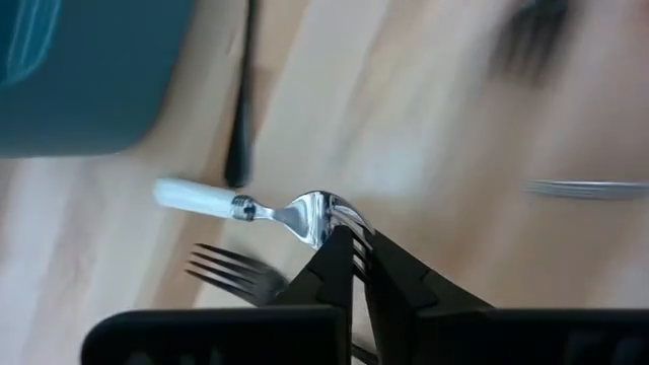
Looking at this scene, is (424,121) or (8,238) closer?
(424,121)

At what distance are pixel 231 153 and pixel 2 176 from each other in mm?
207

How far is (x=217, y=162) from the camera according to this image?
0.190 m

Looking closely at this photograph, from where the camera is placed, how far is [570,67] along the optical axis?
0.135 metres

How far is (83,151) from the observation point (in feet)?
0.599

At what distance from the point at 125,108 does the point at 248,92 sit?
0.070 metres

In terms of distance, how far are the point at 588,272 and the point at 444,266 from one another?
55mm

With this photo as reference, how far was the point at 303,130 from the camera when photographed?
17.3cm

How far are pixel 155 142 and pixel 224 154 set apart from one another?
0.052 metres

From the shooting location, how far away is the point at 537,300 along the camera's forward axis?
13.7 cm

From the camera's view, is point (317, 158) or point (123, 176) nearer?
point (317, 158)

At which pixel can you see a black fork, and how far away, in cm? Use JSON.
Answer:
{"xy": [241, 112], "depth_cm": 18.6}

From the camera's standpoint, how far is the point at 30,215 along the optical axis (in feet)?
0.788

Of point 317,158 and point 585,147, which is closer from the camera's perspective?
point 585,147

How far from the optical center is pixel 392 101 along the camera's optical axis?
15.9 centimetres

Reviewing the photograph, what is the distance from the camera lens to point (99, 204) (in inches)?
8.61

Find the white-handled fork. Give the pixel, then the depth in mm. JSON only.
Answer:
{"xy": [243, 208], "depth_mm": 176}

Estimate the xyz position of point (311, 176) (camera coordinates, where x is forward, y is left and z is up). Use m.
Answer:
(0.171, 0.008, 0.005)

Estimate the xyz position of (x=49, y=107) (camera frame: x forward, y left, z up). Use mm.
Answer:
(146, 125, 35)
